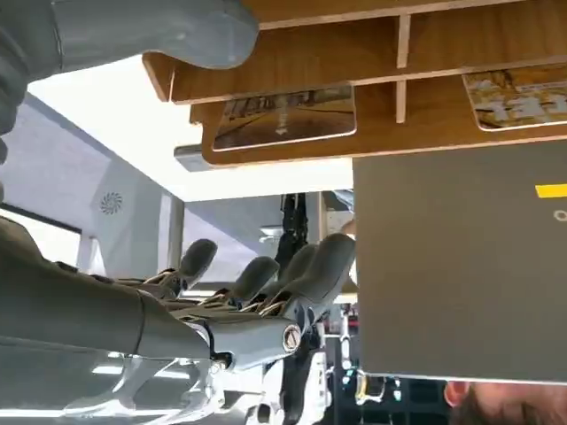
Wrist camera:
Prompt: how far away is point 288,383 from the camera in this shot
Response: Point 288,383 sits about 73.2 in away.

Prompt: checking depth order, point 470,343 or point 419,245 nearer the camera?
Response: It looks like point 470,343 is nearer.

Prompt: Check whether the distance from the camera to point 202,195 exceeds 20 in. True or false?
Response: True

Prompt: depth of point 534,150
Response: Approximately 12.8 in.

Prompt: does the camera sit more than 17 in from point 477,248
True or false?
Response: False

